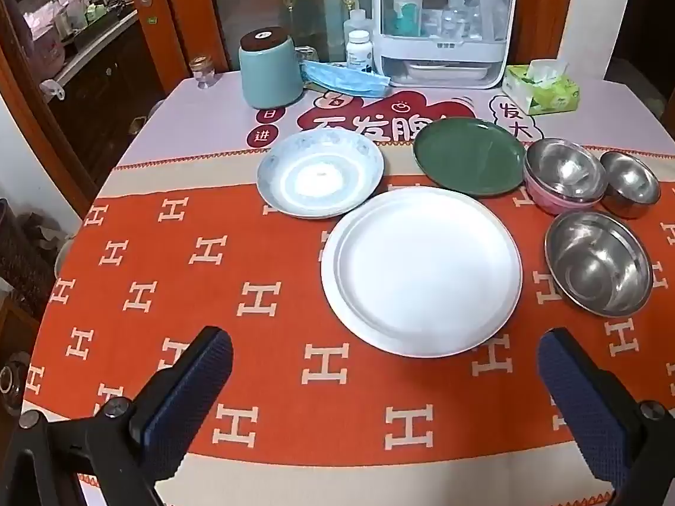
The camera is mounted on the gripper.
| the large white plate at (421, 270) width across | 22.7 cm |
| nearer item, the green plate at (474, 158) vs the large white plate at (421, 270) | The large white plate |
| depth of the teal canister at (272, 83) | 59.8 cm |
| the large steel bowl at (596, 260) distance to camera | 41.5 cm |
